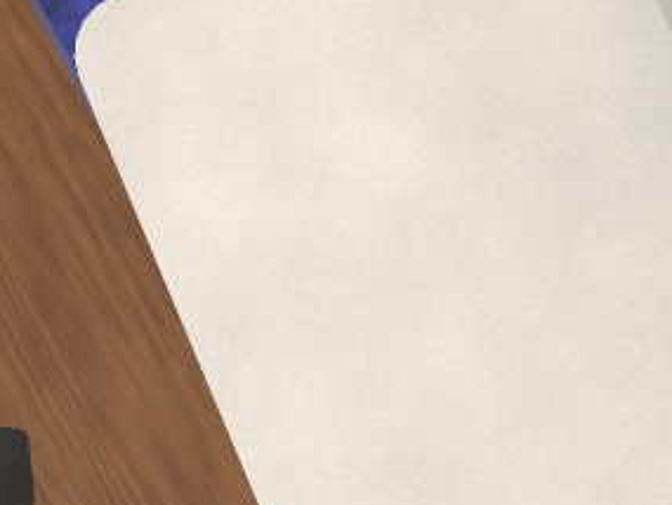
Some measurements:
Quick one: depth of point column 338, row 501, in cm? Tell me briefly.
That's 17.9 cm.
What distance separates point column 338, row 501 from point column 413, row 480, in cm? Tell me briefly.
Just about 1.1 cm.
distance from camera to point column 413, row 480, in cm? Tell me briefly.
The depth is 18.1 cm.
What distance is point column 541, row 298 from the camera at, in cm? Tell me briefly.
It's about 18.6 cm away.
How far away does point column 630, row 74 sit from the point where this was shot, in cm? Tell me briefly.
Maybe 19.1 cm.
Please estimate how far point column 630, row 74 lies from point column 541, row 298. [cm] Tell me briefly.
3.6 cm
